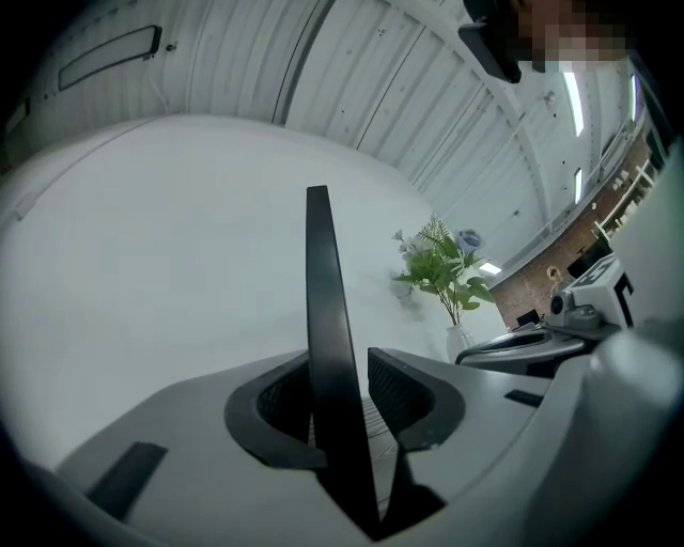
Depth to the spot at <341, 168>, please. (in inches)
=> From the viewpoint of this photo, the spot at <341, 168> is 27.8 in away.
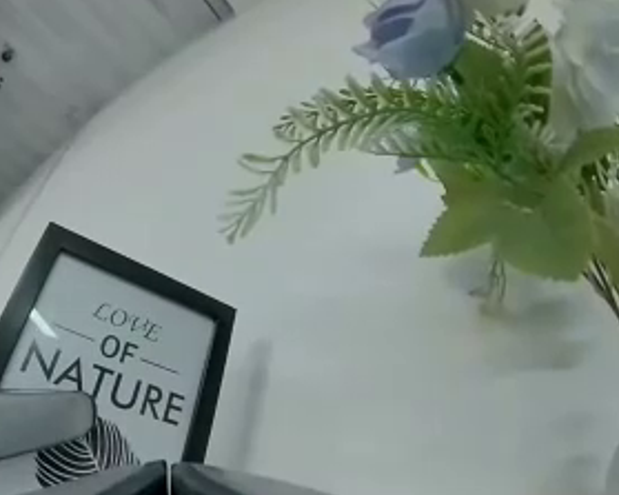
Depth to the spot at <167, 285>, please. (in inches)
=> From the viewpoint of this photo, the spot at <167, 285> is 8.6 in away.
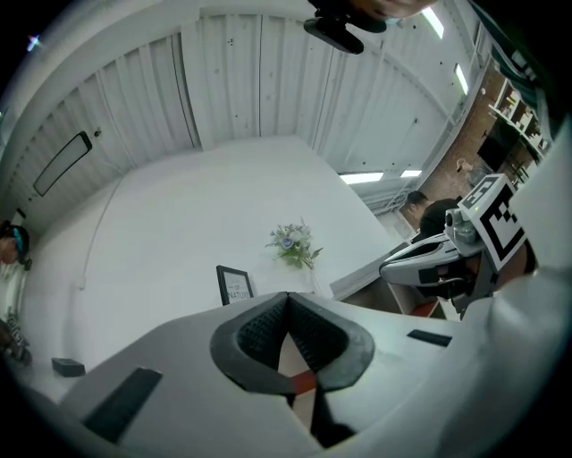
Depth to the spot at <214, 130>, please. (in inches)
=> From the viewpoint of this photo, the spot at <214, 130> is 44.5 in away.
